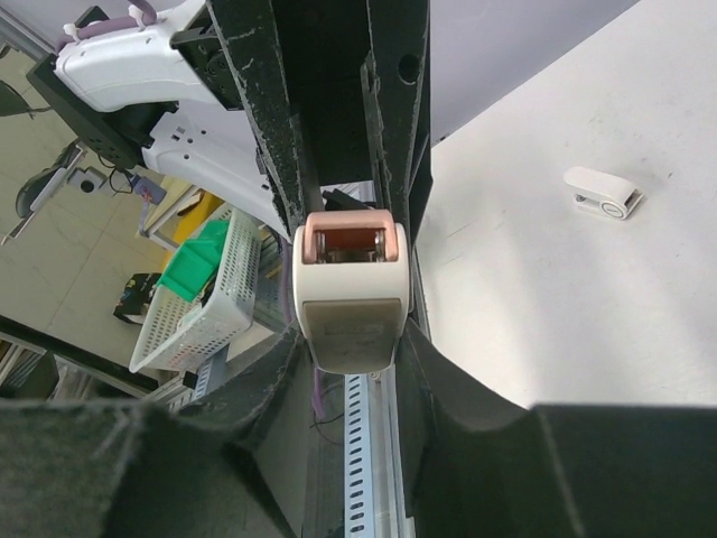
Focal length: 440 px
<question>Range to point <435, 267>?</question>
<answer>Looks like 54.2 centimetres.</answer>
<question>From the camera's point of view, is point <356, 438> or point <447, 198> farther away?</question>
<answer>Point <447, 198> lies farther out.</answer>
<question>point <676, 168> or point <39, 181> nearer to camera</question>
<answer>Point <676, 168> is closest.</answer>
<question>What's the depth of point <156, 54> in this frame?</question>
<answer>Roughly 30.4 centimetres.</answer>
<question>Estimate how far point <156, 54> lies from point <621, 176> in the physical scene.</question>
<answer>42.6 centimetres</answer>
